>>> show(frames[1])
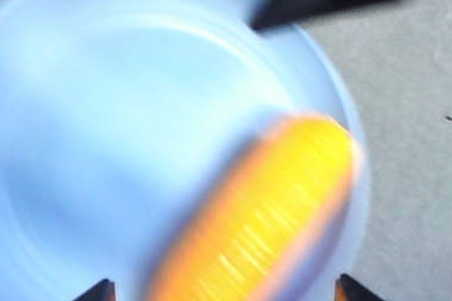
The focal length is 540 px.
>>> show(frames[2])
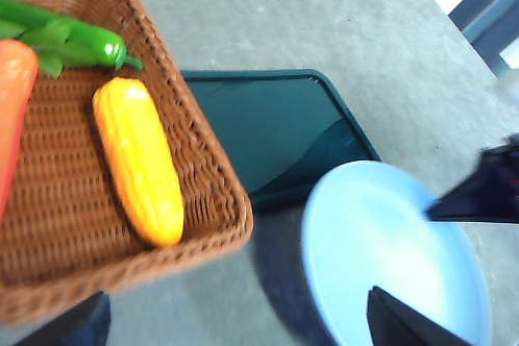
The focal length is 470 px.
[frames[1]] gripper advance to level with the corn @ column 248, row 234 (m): 0.127
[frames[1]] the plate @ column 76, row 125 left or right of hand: left
